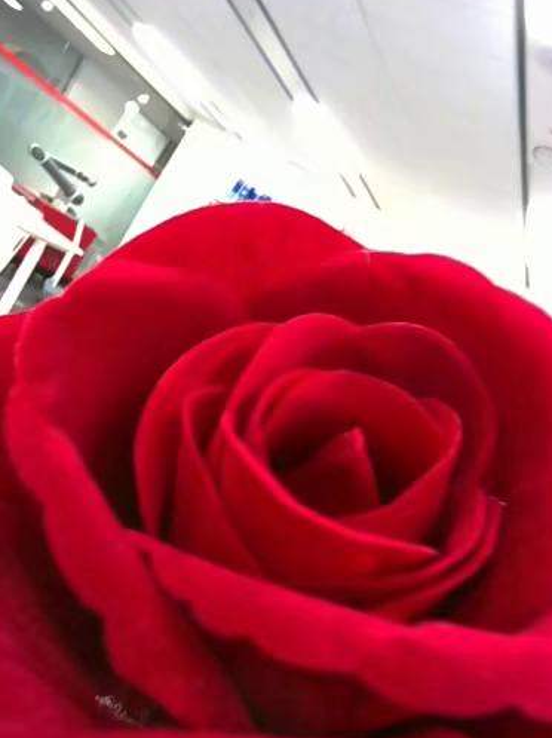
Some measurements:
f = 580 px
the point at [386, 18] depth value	3.19 meters
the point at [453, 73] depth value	3.27 meters
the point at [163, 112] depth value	6.37 meters
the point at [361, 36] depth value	3.46 meters
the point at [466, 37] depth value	2.96 meters
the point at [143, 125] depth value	6.28 meters
